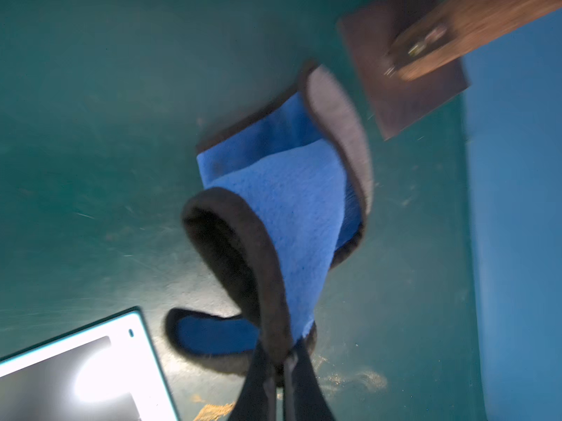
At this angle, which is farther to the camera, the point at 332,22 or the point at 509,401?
the point at 509,401

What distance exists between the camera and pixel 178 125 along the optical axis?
0.237 m

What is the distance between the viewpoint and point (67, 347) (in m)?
0.232

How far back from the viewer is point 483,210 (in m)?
0.325

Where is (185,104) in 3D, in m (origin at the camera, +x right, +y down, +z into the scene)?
(-0.098, -0.103, 0.236)

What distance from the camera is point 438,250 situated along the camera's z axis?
1.105 feet

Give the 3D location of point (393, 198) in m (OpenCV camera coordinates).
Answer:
(0.145, -0.016, 0.310)

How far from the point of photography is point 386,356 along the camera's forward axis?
33.2cm

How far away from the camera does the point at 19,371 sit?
0.735 ft

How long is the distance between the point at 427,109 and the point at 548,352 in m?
0.310

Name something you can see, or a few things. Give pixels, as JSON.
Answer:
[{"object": "cloth", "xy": [295, 204]}]

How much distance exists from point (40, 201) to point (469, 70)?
508mm

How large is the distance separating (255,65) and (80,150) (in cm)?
19.2

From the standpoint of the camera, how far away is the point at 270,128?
251mm

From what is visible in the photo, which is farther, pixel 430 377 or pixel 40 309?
pixel 430 377

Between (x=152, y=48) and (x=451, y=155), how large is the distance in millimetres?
381

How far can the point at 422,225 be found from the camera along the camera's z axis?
1.069 feet

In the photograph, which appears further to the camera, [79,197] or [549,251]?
[549,251]
